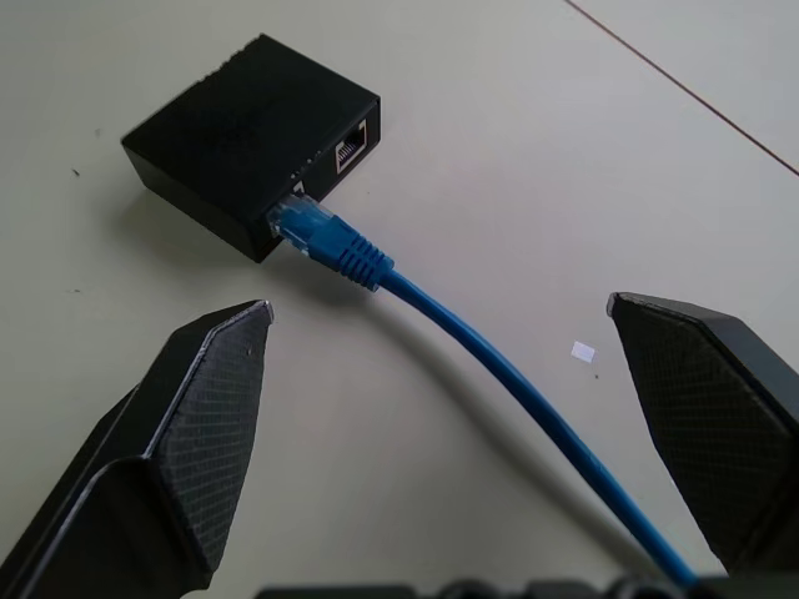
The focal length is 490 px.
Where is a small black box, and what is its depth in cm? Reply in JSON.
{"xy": [272, 125], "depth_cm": 15.4}
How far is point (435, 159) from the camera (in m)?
0.18
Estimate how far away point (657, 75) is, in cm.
20.5
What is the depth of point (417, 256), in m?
0.16
